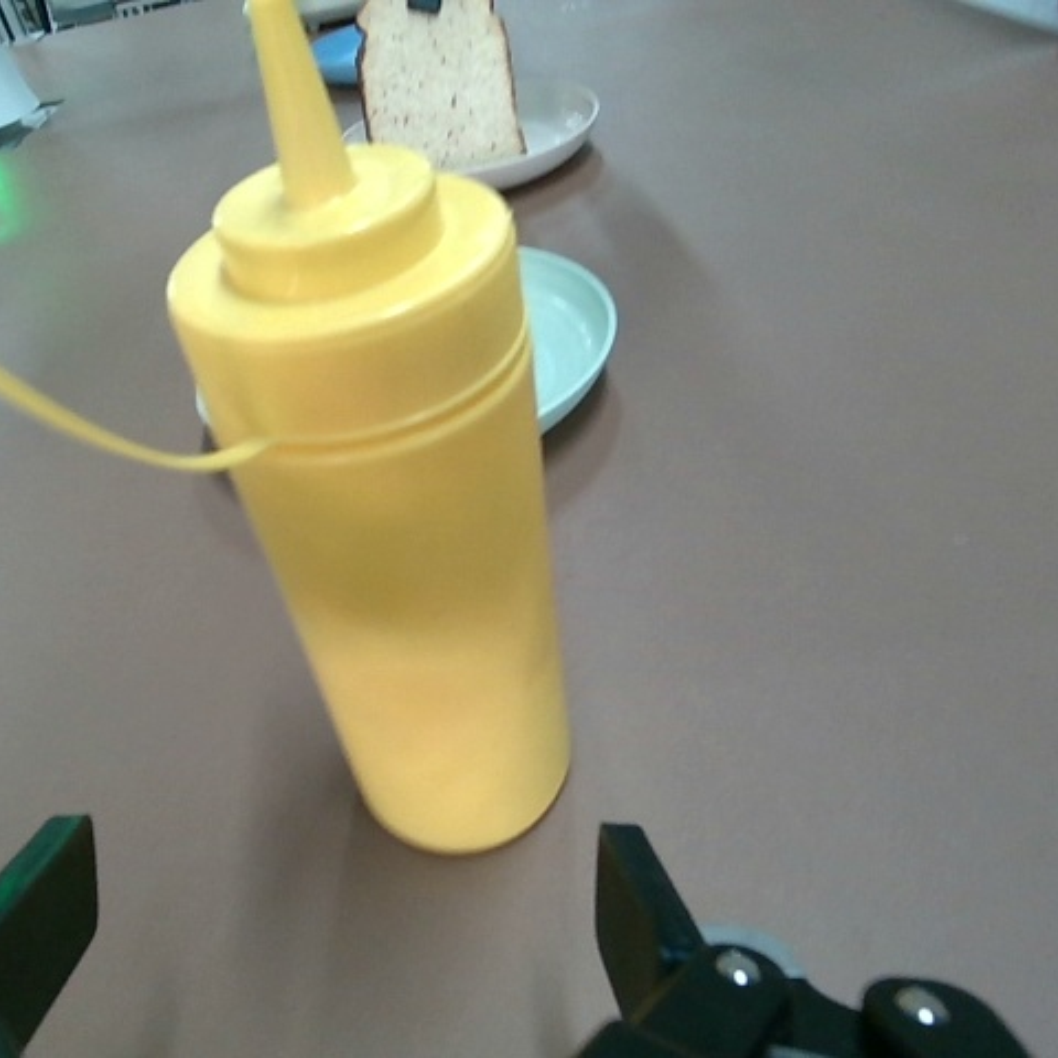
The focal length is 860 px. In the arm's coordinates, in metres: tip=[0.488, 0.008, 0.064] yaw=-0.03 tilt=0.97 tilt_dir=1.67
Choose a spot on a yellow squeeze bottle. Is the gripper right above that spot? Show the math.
Yellow squeeze bottle: at (349, 320)
Going straight down, the gripper lands at: (424, 986)
Error right in the image ≈ 0.020 m, after correcting for the viewing angle (in raw pixels, the point is left of the landing spot)
Error up in the image ≈ 0.033 m
Image right, in the arm's axes = (cos(yaw), sin(yaw)) = (cos(-0.03), sin(-0.03)) = (1.000, -0.030)
Image up, in the arm's axes = (-sin(yaw), cos(yaw)) = (0.030, 1.000)
Move = error right * image right + error up * image up = 0.020 * (1.000, -0.030) + 0.033 * (0.030, 1.000) = (0.021, 0.032) m
Target = tip + move = (0.488, 0.008) + (0.021, 0.032) = (0.509, 0.040) m
Distance to move = sqrt(0.021^2 + 0.032^2) = 0.038 m
Lined up (within 0.02 m)? 0.038 >= 0.02, so no
